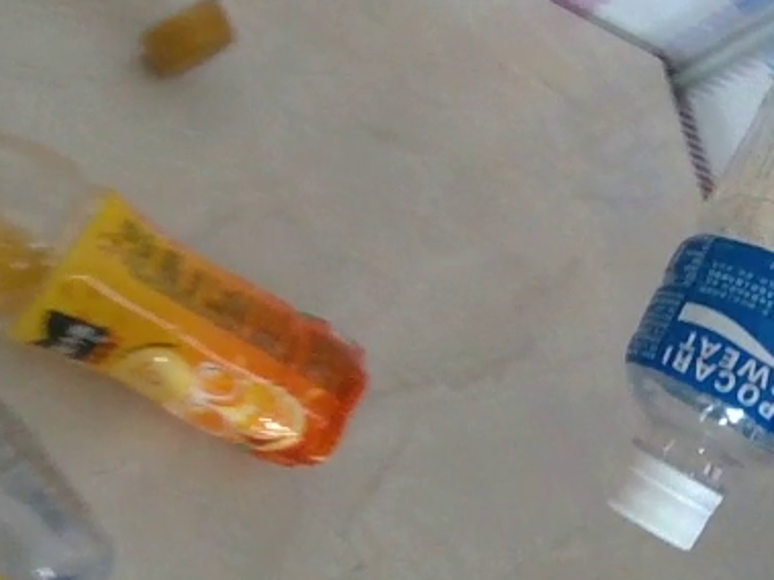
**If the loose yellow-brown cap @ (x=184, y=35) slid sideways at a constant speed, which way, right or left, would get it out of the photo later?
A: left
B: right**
B

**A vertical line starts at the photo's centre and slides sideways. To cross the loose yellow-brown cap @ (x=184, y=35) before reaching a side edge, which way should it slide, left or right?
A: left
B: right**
A

